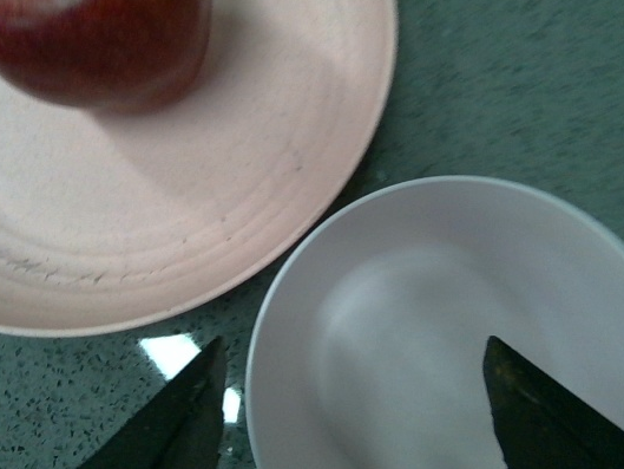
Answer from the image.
Point <459, 15> and point <69, 18>: which one is nearer to the camera? -> The nearer one is point <69, 18>.
What distance is point <396, 62> from the camera at, in cm? -> It's 21 centimetres away.
Depth estimate for point <224, 58>, please. I need it in cm. -> I'd estimate 20 centimetres.
From the camera's point of view, is point <562, 27> or point <12, 325> farther away? -> It's point <562, 27>.
